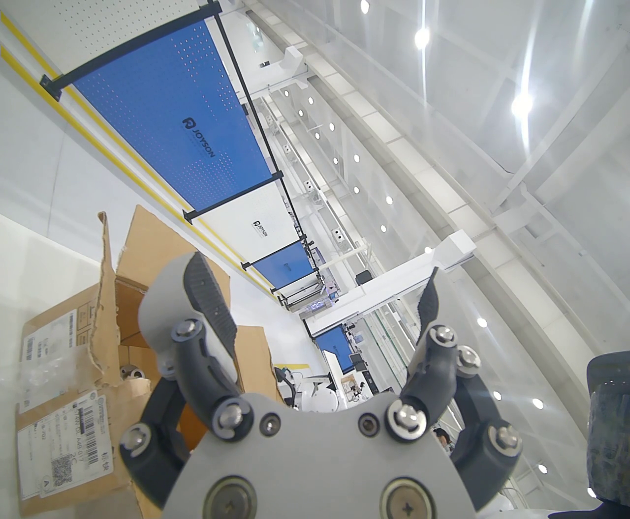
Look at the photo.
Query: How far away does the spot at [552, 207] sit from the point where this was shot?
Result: About 361 cm
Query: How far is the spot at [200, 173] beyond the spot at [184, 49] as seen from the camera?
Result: About 78 cm
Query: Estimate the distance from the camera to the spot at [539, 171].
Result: About 353 cm
